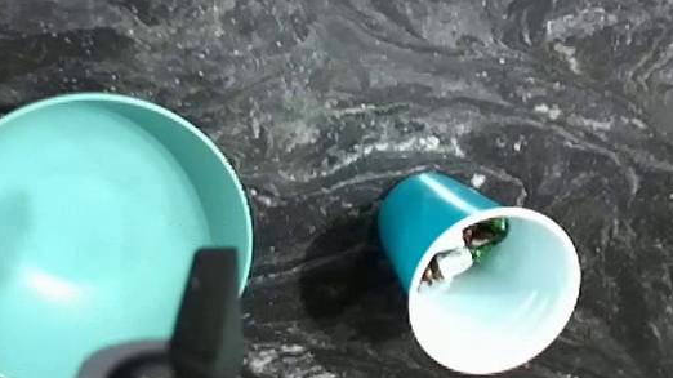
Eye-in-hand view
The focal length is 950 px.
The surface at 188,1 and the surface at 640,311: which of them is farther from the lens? The surface at 640,311.
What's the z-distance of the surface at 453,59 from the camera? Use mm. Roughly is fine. About 585 mm.
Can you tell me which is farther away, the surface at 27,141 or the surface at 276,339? The surface at 276,339.
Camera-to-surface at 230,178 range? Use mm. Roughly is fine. About 500 mm.
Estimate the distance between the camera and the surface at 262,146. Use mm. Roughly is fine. About 568 mm.
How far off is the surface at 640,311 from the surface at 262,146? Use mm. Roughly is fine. About 314 mm.
